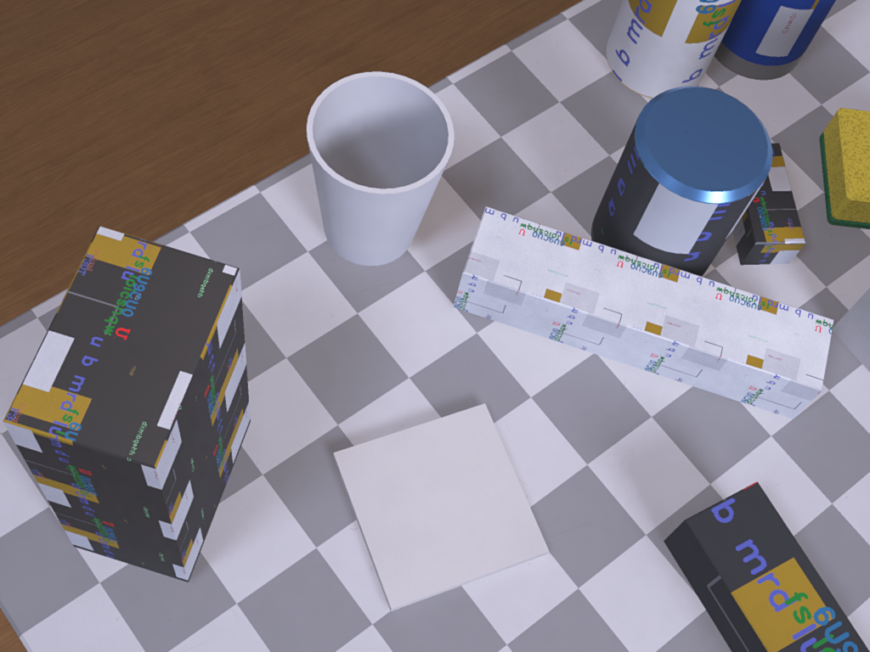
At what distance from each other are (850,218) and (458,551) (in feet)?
1.067

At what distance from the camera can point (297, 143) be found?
1.726m

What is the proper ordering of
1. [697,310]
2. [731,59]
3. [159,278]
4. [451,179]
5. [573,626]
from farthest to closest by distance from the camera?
1. [731,59]
2. [451,179]
3. [697,310]
4. [573,626]
5. [159,278]

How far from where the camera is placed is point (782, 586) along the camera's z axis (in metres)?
0.596

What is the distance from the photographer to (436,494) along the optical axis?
2.078 feet

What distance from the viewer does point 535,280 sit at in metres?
0.655

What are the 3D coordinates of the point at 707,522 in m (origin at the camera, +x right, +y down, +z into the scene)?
(0.138, 0.099, 0.607)

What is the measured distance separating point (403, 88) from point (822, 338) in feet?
0.875

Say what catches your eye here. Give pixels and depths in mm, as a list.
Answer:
- box [645,314]: 654 mm
- tile [438,506]: 631 mm

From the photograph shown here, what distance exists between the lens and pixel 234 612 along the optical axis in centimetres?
60.0

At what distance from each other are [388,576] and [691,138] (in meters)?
0.275

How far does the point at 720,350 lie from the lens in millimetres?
649

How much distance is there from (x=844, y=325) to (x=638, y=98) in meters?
0.196

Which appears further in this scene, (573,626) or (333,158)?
(333,158)

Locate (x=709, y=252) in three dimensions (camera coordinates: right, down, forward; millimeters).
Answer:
(153, -41, 670)

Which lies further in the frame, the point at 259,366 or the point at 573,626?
the point at 259,366

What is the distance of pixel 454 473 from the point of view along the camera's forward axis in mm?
640

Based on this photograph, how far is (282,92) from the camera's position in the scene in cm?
176.2
